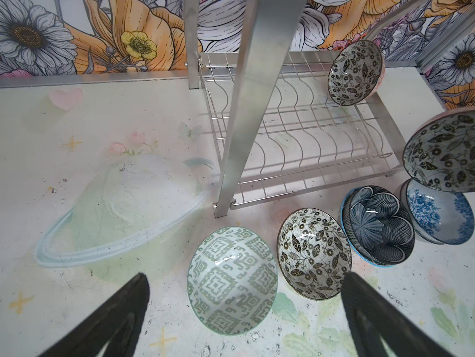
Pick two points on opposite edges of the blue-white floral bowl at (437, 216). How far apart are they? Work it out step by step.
Physical size ≈ 12.3 cm
Edges: (403, 204), (474, 226)
Size in the image = sqrt((474 - 403)^2 + (226 - 204)^2) = 74 px
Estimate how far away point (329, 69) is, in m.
0.494
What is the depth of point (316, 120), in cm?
46.2
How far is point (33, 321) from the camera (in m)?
0.250
